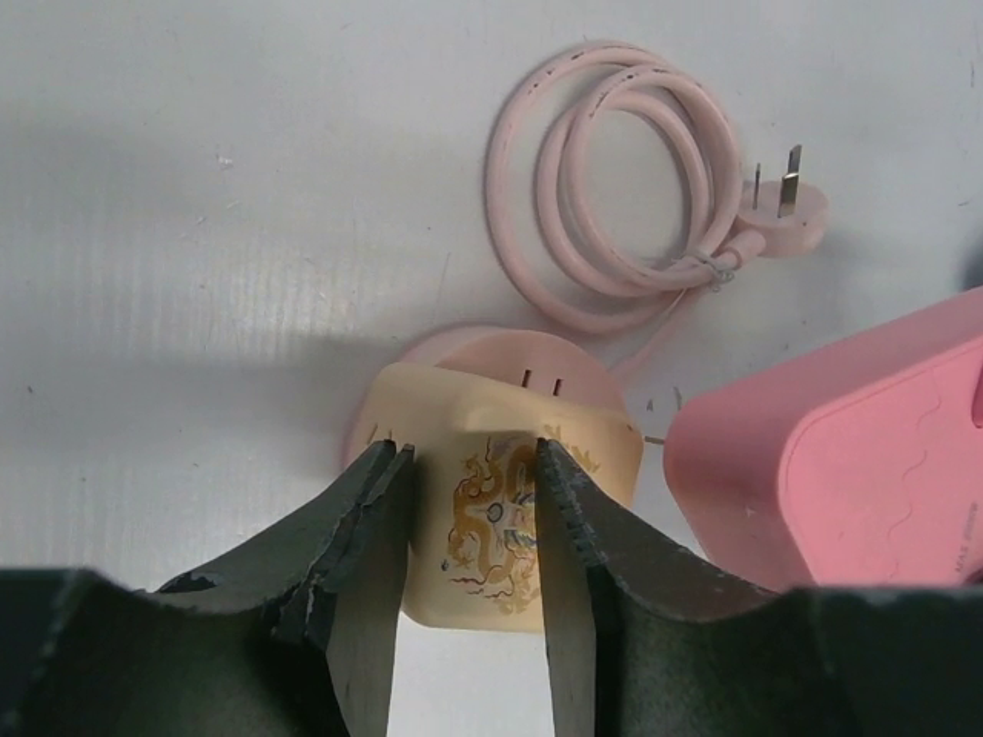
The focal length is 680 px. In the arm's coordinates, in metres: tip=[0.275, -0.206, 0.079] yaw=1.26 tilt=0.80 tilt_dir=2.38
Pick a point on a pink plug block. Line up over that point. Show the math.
Pink plug block: at (880, 464)
Spot straight below the gripper: (464, 457)
Offset right in the picture ≈ 0.075 m
Offset up in the picture ≈ 0.001 m
Picture right, in the arm's axes = (cos(yaw), sin(yaw)) = (cos(1.26), sin(1.26)) = (0.306, 0.952)
Picture up, in the arm's axes = (-sin(yaw), cos(yaw)) = (-0.952, 0.306)
Move = offset right * picture right + offset up * picture up = 0.075 * (0.306, 0.952) + 0.001 * (-0.952, 0.306) = (0.022, 0.072) m
New position = tip + move = (0.275, -0.206) + (0.022, 0.072) = (0.297, -0.134) m
Length of the move = sqrt(0.022^2 + 0.072^2) = 0.075 m
Lined up already (within 0.02 m)? 0.075 >= 0.02, so no
